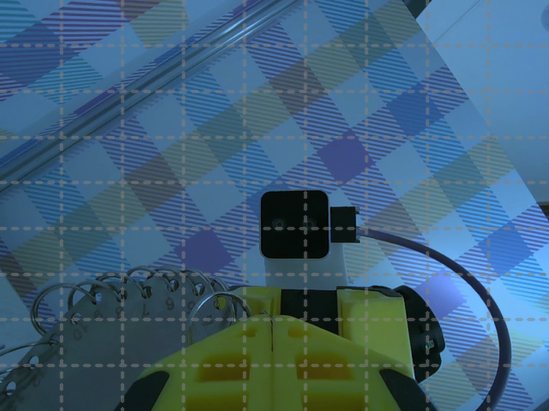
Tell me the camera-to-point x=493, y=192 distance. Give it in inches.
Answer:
about 27.8 inches
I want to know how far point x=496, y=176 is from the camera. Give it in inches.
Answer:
about 27.8 inches
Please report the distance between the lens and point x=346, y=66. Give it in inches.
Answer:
about 27.4 inches
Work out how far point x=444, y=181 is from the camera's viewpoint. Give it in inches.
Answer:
about 27.7 inches
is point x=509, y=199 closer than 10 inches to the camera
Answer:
nope
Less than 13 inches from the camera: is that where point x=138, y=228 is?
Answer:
nope
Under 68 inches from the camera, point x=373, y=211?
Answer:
yep
